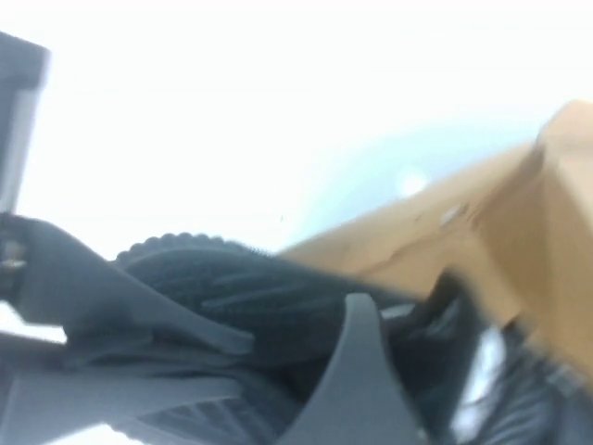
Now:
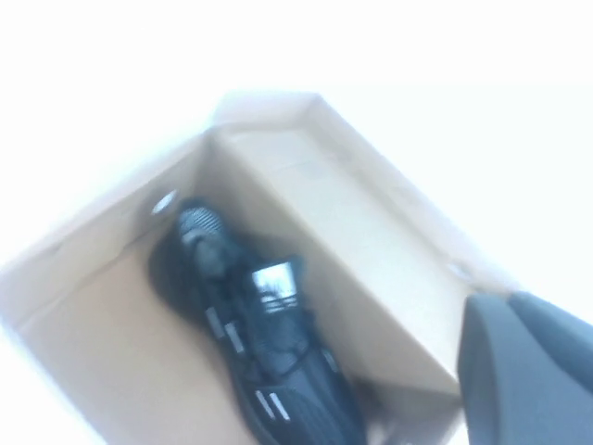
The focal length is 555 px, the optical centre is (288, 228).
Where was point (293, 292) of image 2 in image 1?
out of view
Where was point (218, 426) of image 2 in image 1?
out of view
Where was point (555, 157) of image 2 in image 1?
out of view
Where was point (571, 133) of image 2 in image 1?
out of view
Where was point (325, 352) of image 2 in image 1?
out of view
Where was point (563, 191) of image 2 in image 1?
out of view
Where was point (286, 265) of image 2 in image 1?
out of view
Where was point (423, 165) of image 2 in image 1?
out of view
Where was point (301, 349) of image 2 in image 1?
out of view
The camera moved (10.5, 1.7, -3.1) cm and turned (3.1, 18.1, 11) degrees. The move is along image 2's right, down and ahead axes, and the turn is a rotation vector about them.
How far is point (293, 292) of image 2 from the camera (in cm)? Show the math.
Match in image 1: out of view, so can't triangulate
Estimated depth: about 45.2 cm
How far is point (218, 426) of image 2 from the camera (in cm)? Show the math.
Match in image 1: out of view, so can't triangulate
Estimated depth: about 48.7 cm
